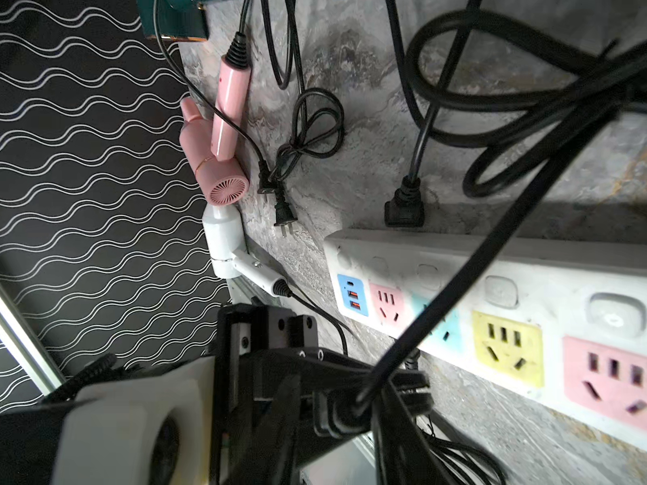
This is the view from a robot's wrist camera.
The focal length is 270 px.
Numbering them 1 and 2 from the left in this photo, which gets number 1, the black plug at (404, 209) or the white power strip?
the black plug
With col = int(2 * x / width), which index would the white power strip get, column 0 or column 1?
column 1
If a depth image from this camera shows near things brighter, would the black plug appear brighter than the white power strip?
no
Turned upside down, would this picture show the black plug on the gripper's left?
yes
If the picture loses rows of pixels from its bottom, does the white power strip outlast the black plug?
no
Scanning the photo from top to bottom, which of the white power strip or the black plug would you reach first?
the black plug
